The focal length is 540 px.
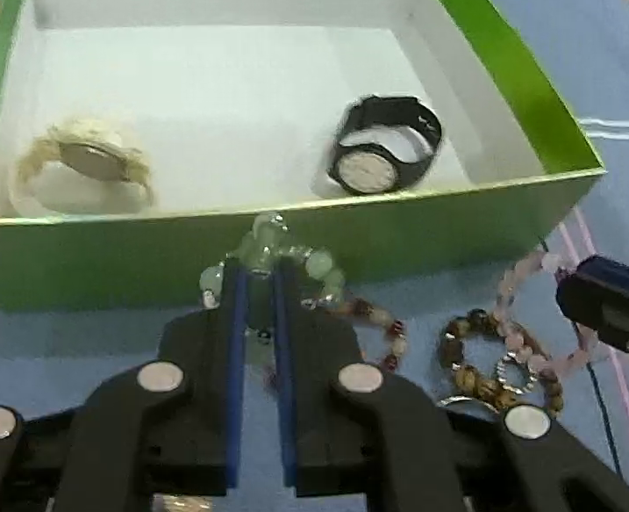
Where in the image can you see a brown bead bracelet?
(483, 356)

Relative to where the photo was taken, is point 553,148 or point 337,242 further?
point 553,148

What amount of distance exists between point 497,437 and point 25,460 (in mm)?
68

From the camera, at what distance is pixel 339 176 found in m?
0.272

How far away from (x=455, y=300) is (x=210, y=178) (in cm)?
13.6

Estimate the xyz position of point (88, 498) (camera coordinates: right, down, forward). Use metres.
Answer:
(-0.026, 0.031, 0.058)

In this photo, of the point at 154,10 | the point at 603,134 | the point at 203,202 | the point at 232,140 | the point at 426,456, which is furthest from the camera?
the point at 603,134

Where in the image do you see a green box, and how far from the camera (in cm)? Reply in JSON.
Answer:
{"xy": [167, 263], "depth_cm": 19.3}

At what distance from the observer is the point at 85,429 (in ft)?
0.225

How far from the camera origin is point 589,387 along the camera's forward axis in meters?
0.253

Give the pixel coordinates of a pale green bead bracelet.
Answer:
(282, 250)

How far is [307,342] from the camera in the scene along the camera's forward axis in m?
0.096

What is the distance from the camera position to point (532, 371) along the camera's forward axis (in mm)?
251

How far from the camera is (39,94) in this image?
0.262 meters

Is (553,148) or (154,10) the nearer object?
(553,148)

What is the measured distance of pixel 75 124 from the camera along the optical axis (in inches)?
8.26

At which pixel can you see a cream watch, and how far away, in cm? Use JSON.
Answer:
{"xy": [89, 162], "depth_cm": 22.5}

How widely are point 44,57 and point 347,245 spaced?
21.4cm

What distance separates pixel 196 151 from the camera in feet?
0.884

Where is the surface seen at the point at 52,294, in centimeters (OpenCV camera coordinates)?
(-10.3, 1.9, 19.7)

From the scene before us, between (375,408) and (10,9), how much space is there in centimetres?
25.2

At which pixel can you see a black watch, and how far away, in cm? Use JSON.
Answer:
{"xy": [382, 149], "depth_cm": 25.7}
